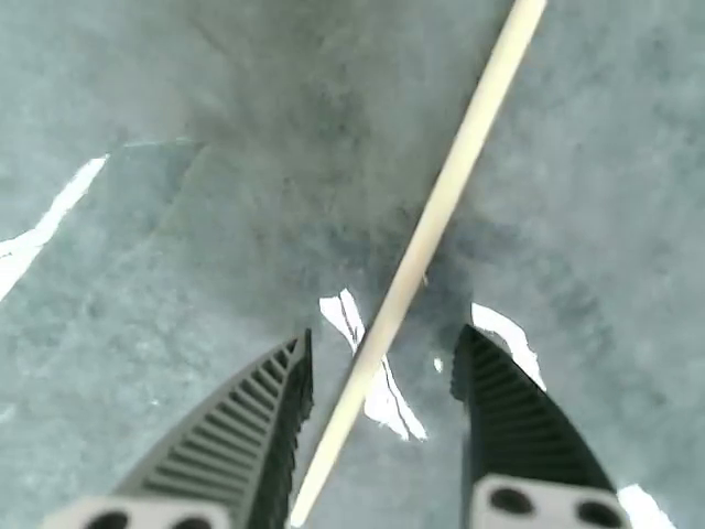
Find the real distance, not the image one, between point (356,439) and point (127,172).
3.5 in.
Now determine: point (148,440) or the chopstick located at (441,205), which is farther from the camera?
Point (148,440).
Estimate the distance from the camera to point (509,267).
4.7 in.
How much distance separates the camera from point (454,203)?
4.5 in.
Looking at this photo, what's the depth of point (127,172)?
4.5 in.
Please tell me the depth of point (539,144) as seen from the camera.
4.3 in.
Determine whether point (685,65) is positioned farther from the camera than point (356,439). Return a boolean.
False
